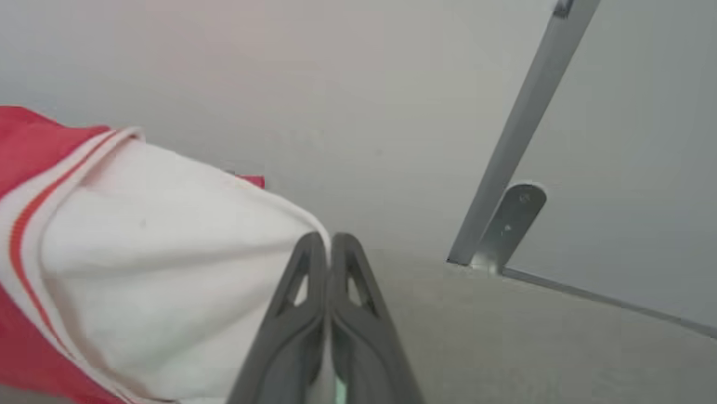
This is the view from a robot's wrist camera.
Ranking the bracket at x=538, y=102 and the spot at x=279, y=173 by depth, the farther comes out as the spot at x=279, y=173.
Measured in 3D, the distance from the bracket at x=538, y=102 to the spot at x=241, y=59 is 28.2 centimeters.
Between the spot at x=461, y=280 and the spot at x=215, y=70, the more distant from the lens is the spot at x=215, y=70.
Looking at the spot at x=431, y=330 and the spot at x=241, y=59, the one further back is the spot at x=241, y=59.
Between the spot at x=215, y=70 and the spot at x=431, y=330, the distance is 30.3 centimeters.
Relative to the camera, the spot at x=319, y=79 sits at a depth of 41.7 centimeters.
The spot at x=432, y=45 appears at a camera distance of 38.1 centimeters.
